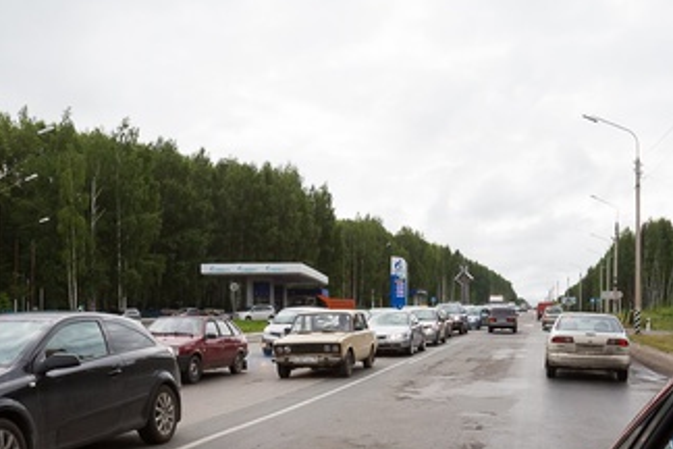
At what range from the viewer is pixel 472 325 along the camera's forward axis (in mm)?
59711

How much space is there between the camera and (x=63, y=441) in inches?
269

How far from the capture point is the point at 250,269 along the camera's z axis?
2773 inches

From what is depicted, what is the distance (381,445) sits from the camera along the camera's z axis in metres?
8.51

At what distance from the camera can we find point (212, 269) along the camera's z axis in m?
70.6

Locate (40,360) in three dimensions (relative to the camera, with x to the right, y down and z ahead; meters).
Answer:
(-2.69, 1.25, 6.76)

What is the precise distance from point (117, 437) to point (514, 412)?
594 cm

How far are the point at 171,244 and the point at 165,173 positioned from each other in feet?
22.7

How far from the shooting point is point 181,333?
1658cm

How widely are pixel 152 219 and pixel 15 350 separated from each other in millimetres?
56163

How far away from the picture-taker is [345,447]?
8368 millimetres

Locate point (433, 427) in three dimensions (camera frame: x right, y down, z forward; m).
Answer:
(1.28, 2.72, 9.93)

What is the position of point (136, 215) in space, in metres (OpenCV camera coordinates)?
(-15.91, -0.52, 60.53)

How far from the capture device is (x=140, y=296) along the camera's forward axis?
66.0m

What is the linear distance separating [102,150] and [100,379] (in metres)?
55.7

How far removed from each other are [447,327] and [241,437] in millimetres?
30899

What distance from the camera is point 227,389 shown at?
14.7 meters
